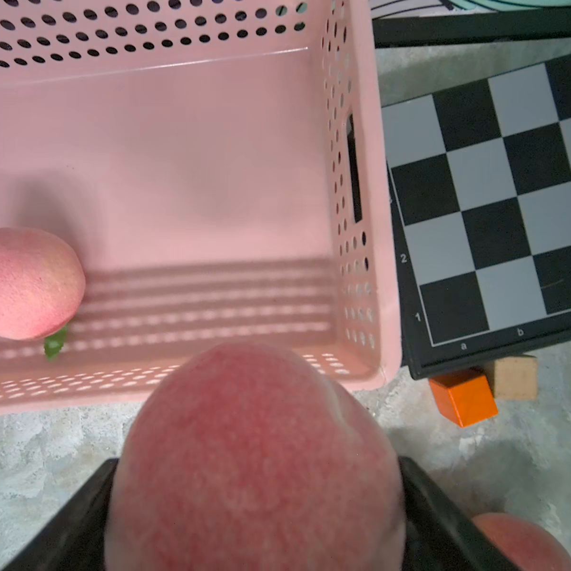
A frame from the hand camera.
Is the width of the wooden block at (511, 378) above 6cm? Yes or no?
no
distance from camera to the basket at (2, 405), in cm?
around 19.0cm
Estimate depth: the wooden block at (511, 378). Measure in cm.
around 23.1cm
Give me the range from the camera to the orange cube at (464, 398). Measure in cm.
around 23.3cm
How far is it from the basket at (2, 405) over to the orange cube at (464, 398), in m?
around 0.306m
